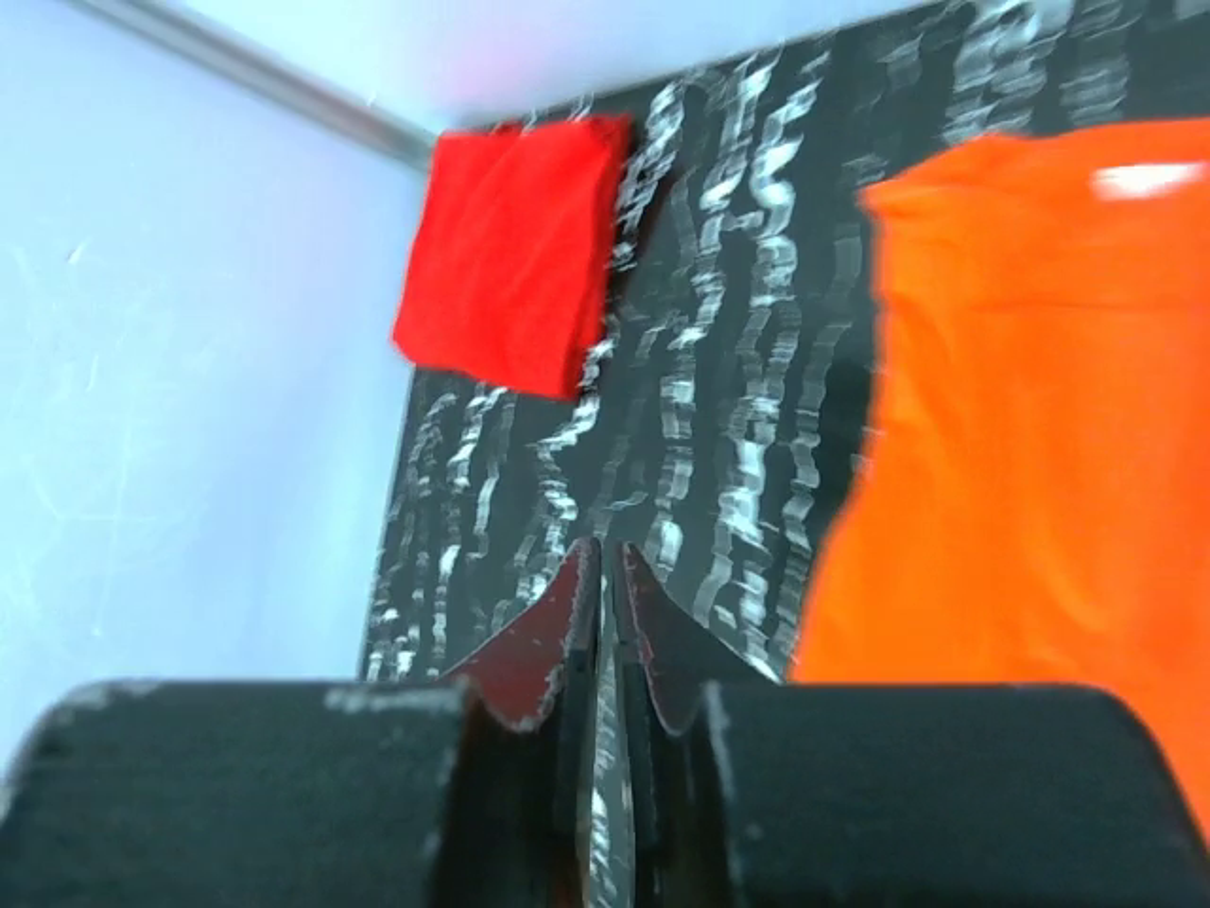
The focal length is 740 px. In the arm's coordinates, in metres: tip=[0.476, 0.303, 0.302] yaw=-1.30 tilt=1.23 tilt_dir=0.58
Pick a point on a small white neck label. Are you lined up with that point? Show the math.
Small white neck label: pixel (1140, 180)
Going straight down, the gripper lands at: (990, 602)
Offset right in the picture ≈ 0.087 m
Offset up in the picture ≈ 0.184 m
Picture right, in the arm's axes = (cos(yaw), sin(yaw)) = (cos(-1.30), sin(-1.30)) = (0.267, -0.964)
Picture up, in the arm's axes = (-sin(yaw), cos(yaw)) = (0.964, 0.267)
Move = offset right · picture right + offset up · picture up = 0.087 · (0.267, -0.964) + 0.184 · (0.964, 0.267) = (0.201, -0.035) m
Goal = tip + move = (0.476, 0.303) + (0.201, -0.035) = (0.677, 0.268) m
Length of the move = √(0.201² + (-0.035)²) = 0.204 m
Lined up (within 0.02 m)? 0.204 ≥ 0.02, so no
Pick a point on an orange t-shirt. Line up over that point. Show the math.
Orange t-shirt: pixel (1018, 540)
Going straight down, the gripper lands at: (990, 602)
Offset right in the picture ≈ 0.016 m
Offset up in the picture ≈ 0.028 m
Picture right, in the arm's axes = (cos(yaw), sin(yaw)) = (cos(-1.30), sin(-1.30)) = (0.267, -0.964)
Picture up, in the arm's axes = (-sin(yaw), cos(yaw)) = (0.964, 0.267)
Move = offset right · picture right + offset up · picture up = 0.016 · (0.267, -0.964) + 0.028 · (0.964, 0.267) = (0.031, -0.008) m
Goal = tip + move = (0.476, 0.303) + (0.031, -0.008) = (0.507, 0.295) m
Length of the move = √(0.031² + (-0.008)²) = 0.032 m
Already lined up (within 0.02 m)? 0.032 ≥ 0.02, so no
